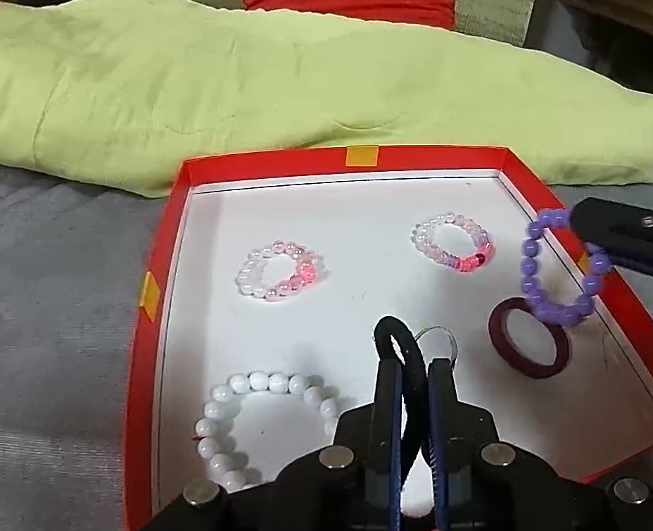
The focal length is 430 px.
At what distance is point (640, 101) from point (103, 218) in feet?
1.75

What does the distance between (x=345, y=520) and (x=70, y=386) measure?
189 millimetres

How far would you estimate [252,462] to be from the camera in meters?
0.17

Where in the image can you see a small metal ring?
(440, 339)

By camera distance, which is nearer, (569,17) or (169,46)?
(169,46)

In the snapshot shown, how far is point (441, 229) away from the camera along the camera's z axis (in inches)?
11.33

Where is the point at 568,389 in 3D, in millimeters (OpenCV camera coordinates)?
(123, 66, 192)

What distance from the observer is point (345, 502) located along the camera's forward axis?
0.241 ft

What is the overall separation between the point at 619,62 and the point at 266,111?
97.1 cm

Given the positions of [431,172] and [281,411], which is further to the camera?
[431,172]

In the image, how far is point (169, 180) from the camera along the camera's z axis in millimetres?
315

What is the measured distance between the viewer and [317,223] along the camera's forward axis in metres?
0.29

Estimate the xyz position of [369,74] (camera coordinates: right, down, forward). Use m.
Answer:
(0.032, -0.165, 0.348)

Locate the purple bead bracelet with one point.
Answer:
(556,270)

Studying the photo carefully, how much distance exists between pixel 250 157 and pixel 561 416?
267 millimetres

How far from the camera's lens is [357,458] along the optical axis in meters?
0.08

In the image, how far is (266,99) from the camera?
32.3 cm

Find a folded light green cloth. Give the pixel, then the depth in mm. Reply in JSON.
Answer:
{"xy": [266, 87], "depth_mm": 327}

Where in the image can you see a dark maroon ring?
[529,348]

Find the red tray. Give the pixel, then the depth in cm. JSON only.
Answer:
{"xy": [153, 298], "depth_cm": 21.5}

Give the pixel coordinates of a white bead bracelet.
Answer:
(260,422)

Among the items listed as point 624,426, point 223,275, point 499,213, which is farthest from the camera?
point 499,213

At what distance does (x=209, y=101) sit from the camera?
31.4cm
